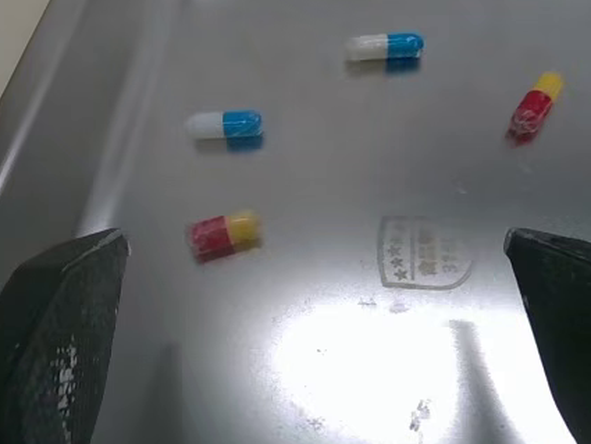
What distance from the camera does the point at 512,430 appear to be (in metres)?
0.113

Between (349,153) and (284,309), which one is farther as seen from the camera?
(349,153)

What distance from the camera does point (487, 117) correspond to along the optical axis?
0.155 m

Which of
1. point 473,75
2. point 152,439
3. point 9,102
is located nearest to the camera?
point 152,439

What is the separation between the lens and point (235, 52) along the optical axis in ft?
0.583

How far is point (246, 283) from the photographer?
0.135 meters

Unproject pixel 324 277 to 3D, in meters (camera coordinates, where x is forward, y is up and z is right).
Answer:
(0.134, -0.013, 0.007)

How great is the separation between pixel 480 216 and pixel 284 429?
70mm

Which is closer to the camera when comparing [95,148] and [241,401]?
[241,401]

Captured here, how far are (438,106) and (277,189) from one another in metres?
0.054

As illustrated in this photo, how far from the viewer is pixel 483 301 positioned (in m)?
0.127

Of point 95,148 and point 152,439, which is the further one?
point 95,148

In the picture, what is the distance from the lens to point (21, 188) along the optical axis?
0.133m

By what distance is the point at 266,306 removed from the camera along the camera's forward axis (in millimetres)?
131

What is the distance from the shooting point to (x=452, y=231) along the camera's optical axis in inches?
5.40

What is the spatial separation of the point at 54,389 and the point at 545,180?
125 millimetres

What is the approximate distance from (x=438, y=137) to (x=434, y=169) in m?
0.011

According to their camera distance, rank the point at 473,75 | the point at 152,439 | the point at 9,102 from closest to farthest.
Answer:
the point at 152,439 < the point at 9,102 < the point at 473,75

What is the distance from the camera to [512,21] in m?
0.174

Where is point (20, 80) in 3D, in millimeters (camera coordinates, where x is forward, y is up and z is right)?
(145, 39, -75)

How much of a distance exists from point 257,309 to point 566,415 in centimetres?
6.8

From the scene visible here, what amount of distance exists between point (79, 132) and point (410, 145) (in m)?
0.093

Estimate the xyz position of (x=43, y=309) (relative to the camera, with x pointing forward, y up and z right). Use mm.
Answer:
(64, -10, -30)
